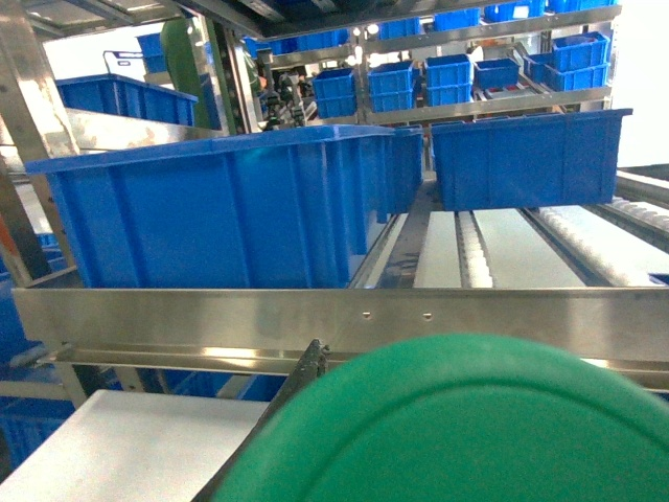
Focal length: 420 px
measured distance the green button at pixel (460, 418) to pixel (543, 178) ... 79.4 centimetres
the green button at pixel (460, 418) depth value ... 6.2 centimetres
depth of pixel (584, 425) ... 6.0 centimetres
pixel (115, 351) range from camera ... 51.2 centimetres
pixel (584, 425) distance from pixel (112, 170) ... 46.6 centimetres
pixel (112, 170) depth ... 42.3 centimetres
lens-to-pixel (335, 323) distance ... 44.3 centimetres
